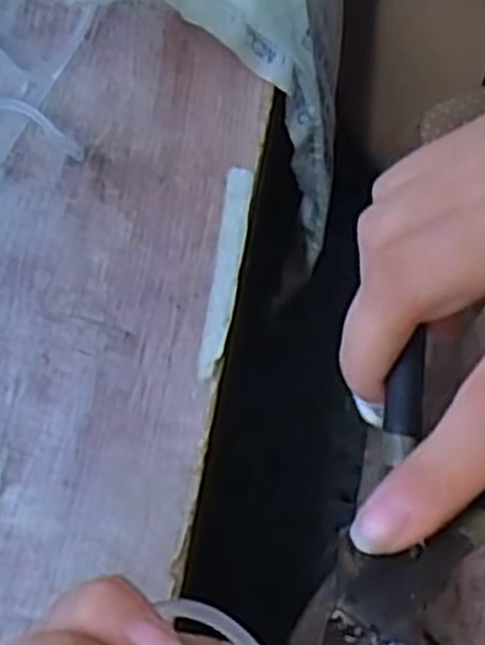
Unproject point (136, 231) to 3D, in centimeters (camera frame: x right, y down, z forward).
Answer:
(-4.0, -3.4, 32.2)

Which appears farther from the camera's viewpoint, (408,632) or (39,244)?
(39,244)

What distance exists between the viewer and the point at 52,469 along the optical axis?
30.9cm

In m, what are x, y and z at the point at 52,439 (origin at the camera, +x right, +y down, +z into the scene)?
(-0.066, 0.040, 0.311)

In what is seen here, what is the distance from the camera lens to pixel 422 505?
193mm

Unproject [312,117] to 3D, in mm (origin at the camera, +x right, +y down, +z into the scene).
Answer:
(29, -86, 354)

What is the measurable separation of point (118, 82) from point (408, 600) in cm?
22.5

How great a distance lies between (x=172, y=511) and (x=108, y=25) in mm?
190

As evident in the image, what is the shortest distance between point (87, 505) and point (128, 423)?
0.097 feet

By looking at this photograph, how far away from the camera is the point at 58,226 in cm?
32.6

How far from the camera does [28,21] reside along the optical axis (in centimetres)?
34.6

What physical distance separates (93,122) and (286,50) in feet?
0.265

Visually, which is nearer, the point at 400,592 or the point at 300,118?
the point at 400,592

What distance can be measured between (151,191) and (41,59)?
77mm

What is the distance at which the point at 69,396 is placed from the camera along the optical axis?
31.3cm

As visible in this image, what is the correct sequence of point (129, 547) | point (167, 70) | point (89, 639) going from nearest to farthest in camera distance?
point (89, 639) → point (129, 547) → point (167, 70)

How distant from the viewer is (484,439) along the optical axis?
19.0 cm

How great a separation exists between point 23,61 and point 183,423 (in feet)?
0.525

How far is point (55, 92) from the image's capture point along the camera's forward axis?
0.337 metres

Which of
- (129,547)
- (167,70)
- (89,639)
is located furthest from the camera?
(167,70)

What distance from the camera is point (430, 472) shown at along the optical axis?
0.636 ft

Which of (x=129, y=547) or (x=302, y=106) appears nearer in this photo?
(x=129, y=547)

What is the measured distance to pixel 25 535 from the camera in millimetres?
306
